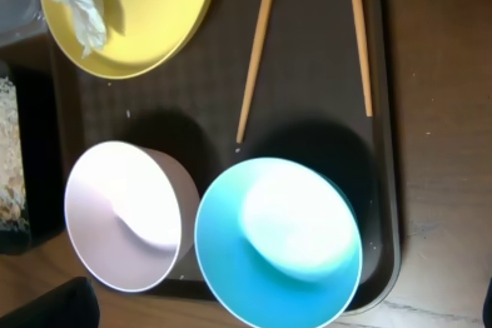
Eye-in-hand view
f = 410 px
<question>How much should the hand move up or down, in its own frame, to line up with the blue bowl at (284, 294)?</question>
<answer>143 mm down.</answer>
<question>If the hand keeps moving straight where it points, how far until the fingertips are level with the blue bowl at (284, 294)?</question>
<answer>161 mm.</answer>
